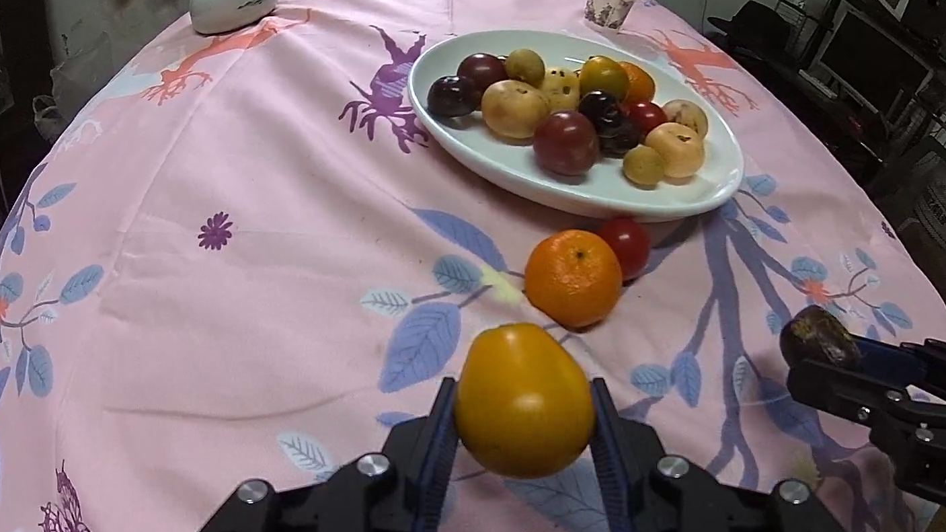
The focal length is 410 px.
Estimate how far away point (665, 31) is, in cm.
52.2
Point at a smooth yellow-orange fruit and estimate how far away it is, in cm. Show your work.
Location: (524, 401)
Edges: (453, 413), (590, 390)
Span in pixels = √((590 - 453)² + (413 - 390)²) = 139 px
Real span ≈ 3.5 cm
Depth = focal length × real span / span in pixels = 410 × 3.5 / 139 = 10.3 cm
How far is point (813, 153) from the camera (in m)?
0.371
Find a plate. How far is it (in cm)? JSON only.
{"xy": [717, 192], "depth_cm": 24.2}
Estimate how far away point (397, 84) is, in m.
0.304
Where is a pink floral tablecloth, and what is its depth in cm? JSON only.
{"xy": [253, 293], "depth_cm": 17.3}
